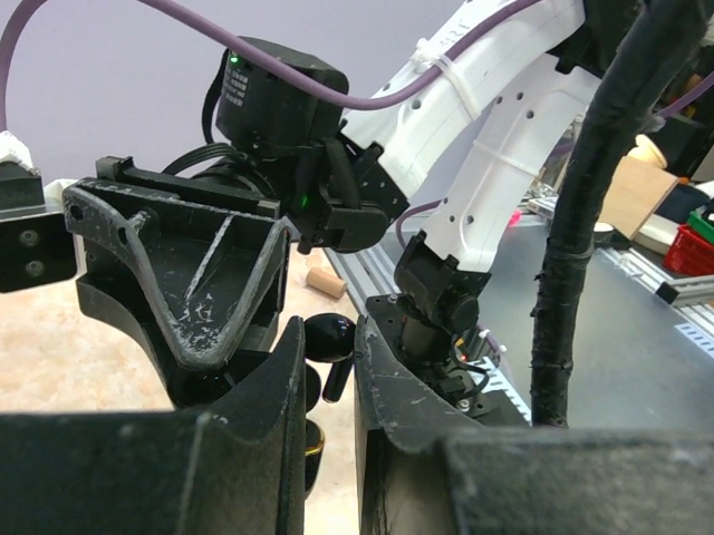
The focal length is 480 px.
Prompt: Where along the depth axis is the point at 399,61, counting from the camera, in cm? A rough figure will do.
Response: It's 68 cm away.

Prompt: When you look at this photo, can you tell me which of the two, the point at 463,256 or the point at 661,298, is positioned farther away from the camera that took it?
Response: The point at 661,298 is further.

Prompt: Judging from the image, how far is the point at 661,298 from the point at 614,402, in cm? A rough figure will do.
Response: approx 31 cm

